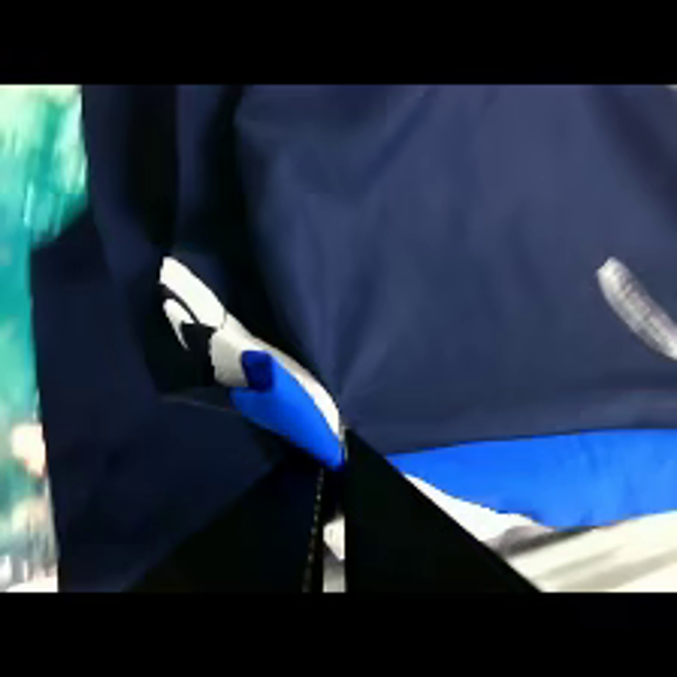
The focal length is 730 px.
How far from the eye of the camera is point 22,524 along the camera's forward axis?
0.860 ft

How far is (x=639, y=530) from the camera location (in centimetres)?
47.5

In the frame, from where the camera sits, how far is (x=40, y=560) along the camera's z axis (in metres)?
0.268

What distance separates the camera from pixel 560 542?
44.3 centimetres

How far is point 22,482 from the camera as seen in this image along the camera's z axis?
25.9cm

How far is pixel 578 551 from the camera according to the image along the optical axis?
451mm
